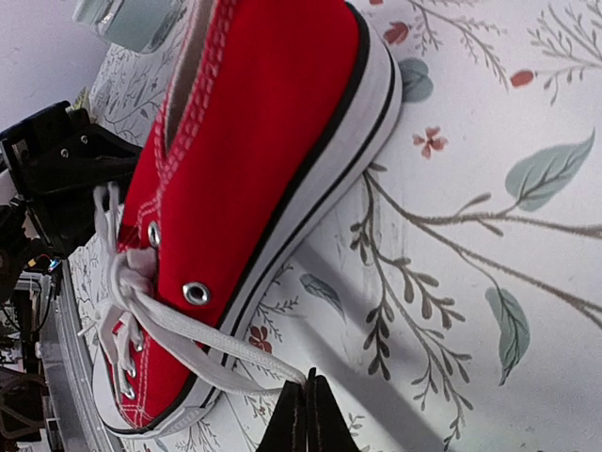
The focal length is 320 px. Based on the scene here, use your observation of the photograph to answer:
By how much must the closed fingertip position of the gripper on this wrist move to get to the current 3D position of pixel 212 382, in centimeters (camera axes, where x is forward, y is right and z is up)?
(0.5, -3.2, -0.2)

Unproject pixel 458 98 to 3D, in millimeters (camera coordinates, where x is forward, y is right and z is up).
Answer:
(89, 50, 40)

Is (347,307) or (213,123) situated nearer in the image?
(213,123)

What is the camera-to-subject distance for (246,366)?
0.436 feet

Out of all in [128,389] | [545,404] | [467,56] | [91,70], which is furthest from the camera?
[91,70]

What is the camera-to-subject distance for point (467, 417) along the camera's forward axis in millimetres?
74

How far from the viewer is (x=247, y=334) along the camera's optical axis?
13.4 cm

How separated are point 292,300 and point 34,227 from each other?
18.8 cm

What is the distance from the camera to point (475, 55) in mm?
86

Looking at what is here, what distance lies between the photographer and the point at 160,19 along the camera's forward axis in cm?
24.5

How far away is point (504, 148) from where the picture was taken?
7.9cm

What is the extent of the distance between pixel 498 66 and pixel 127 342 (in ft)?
0.56

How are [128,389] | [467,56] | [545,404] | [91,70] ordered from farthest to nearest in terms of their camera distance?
[91,70] → [128,389] → [467,56] → [545,404]

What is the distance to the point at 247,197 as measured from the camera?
8.5 centimetres

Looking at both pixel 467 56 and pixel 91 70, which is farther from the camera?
pixel 91 70

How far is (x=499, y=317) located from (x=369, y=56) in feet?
0.27

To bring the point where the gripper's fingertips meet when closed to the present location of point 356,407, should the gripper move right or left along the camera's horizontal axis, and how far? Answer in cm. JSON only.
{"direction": "right", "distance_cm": 1.7}

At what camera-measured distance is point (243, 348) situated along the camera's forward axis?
0.09 meters

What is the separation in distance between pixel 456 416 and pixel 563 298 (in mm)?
46

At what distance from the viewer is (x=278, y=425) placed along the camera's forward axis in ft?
0.22

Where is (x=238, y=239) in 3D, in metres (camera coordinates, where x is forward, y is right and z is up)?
(0.090, -0.018, -0.005)

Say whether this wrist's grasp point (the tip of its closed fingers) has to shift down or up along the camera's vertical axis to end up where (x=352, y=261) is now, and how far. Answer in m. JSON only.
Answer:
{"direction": "up", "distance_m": 0.040}

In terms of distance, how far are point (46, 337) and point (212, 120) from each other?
85.7cm

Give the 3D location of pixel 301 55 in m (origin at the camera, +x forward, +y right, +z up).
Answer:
(0.074, 0.000, 0.043)

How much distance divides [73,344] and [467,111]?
515 mm

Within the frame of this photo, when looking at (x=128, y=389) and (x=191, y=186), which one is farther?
(x=128, y=389)

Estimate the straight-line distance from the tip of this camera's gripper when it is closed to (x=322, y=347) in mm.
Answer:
19
